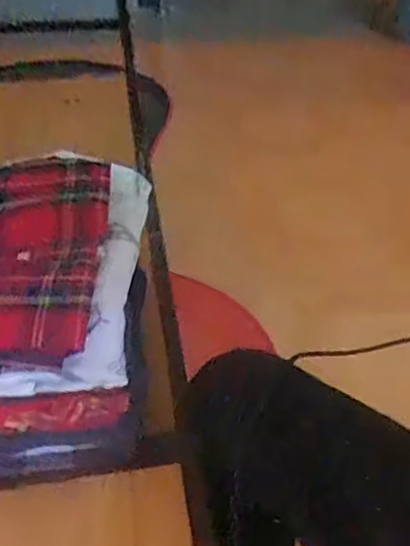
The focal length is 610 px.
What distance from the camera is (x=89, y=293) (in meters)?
0.582

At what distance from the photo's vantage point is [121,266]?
62.7 centimetres

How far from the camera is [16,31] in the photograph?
4.600 feet

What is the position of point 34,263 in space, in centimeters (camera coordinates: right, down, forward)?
(-16.1, -0.2, 61.6)

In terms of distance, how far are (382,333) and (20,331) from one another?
2.842ft

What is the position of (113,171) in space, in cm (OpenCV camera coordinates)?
(-9.8, -10.3, 72.7)

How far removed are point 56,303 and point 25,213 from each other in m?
0.167

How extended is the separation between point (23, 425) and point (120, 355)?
105 mm

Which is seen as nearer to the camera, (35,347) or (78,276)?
(35,347)

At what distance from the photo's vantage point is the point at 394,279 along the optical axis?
1131 millimetres

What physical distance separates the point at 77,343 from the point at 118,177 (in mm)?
252

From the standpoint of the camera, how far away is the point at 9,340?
1.760 feet

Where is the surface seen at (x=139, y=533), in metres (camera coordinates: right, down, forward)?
(-0.060, 0.235, 0.519)

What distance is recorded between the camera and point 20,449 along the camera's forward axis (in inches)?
23.08

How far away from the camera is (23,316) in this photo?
558 millimetres

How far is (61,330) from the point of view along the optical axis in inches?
21.46

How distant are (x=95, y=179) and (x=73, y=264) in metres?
0.131

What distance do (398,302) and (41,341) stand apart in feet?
2.770

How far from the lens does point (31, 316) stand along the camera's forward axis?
556 mm
